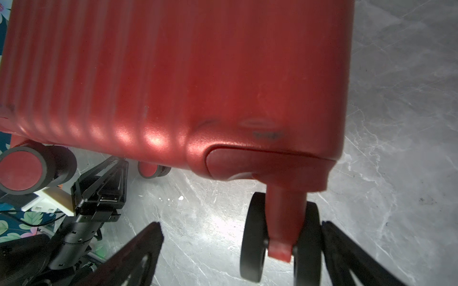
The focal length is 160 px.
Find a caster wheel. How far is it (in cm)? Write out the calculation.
Position in the image: (307, 248)
Edge pixels: (296, 243), (321, 243)
Apparent size = 321 - 296 = 25 px
Actual size ≈ 1.2 cm
Distance = focal length · actual size / apparent size = 160 · 1.2 / 25 = 7.7 cm
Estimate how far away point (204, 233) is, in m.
0.345
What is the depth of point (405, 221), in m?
0.237
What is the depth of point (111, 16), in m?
0.101
